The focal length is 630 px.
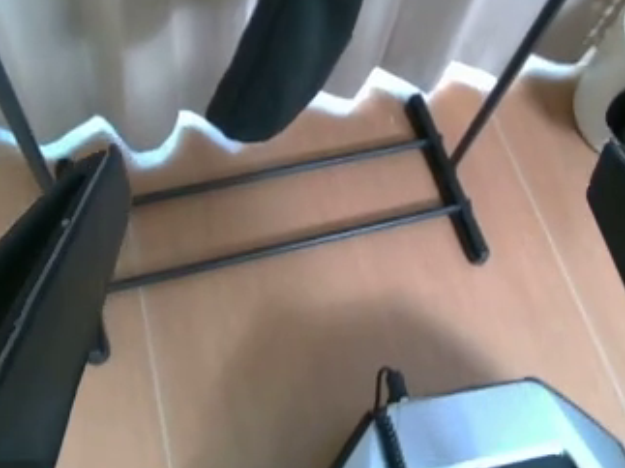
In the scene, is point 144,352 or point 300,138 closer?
point 144,352

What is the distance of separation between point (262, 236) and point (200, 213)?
0.439 ft

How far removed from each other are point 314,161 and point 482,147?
1.298 ft

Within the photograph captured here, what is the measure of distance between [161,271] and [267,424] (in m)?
0.343

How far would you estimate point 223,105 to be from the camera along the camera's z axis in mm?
563

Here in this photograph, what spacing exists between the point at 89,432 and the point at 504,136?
3.466 ft

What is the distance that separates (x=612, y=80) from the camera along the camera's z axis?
1293 mm

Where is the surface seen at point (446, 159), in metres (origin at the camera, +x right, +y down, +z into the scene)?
(0.288, -0.162, 1.363)

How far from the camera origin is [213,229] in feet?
4.172

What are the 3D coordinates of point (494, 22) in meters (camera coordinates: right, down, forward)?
(0.389, -0.455, 1.328)

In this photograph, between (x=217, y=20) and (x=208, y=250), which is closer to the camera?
(x=217, y=20)

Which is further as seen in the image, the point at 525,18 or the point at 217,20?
the point at 525,18

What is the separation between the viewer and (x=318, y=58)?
21.71 inches

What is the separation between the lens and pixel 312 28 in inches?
19.62

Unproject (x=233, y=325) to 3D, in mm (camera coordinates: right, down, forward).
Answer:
(-148, 170, 1198)

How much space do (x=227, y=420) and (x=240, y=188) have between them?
45.9 centimetres

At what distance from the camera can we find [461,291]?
1.284 m

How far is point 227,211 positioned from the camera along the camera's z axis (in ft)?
4.235

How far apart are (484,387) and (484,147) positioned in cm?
65.7

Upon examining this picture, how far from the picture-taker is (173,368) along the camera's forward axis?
1153 millimetres

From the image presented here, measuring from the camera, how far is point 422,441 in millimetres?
903
